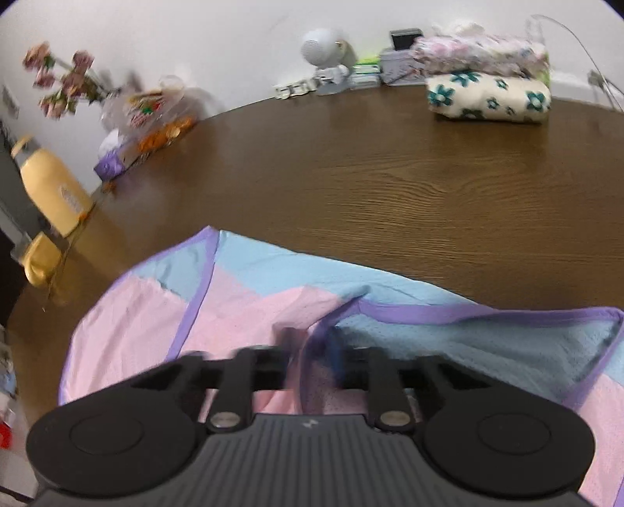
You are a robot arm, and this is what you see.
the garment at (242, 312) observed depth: 20 cm
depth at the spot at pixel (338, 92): 46 cm
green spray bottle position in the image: not in the image
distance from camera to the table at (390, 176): 25 cm
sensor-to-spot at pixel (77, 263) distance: 42 cm
